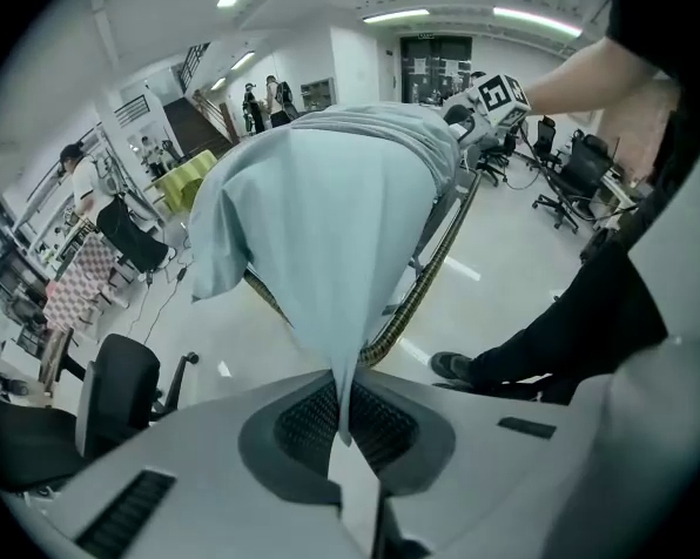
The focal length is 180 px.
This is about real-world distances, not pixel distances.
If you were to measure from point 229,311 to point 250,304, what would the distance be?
0.161 m

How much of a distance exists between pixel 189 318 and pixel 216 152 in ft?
17.222

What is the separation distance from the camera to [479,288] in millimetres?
943

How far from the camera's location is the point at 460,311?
0.870m

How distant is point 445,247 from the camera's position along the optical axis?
0.299 m

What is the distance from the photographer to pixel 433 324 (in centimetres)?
84.7

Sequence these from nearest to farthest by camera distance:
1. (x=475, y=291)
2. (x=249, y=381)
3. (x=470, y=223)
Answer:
(x=249, y=381), (x=475, y=291), (x=470, y=223)

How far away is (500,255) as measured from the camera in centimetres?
108.2

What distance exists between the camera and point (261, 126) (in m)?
3.266

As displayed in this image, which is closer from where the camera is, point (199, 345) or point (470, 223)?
point (199, 345)

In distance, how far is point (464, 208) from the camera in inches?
14.89

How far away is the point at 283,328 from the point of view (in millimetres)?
901

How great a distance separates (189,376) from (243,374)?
422 millimetres

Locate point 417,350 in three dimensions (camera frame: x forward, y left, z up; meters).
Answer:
(0.781, -0.323, -0.337)

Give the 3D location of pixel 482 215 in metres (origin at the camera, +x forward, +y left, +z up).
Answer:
(1.361, -1.206, 0.585)

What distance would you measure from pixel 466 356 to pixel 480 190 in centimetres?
188.1

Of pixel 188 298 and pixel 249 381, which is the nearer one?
pixel 249 381

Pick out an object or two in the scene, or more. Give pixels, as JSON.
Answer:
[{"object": "pillowcase", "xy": [325, 204]}]
